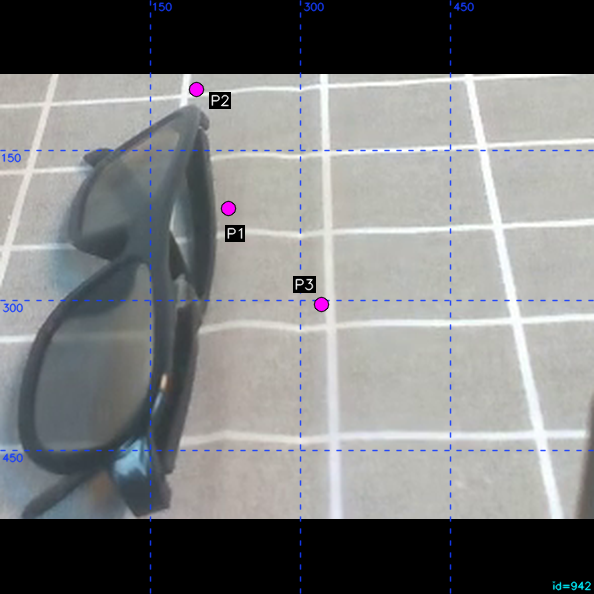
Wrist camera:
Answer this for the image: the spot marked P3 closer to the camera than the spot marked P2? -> Yes.
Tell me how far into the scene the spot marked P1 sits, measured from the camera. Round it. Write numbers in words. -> Thirty-seven centimetres.
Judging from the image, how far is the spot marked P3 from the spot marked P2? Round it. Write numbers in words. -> Twelve centimetres.
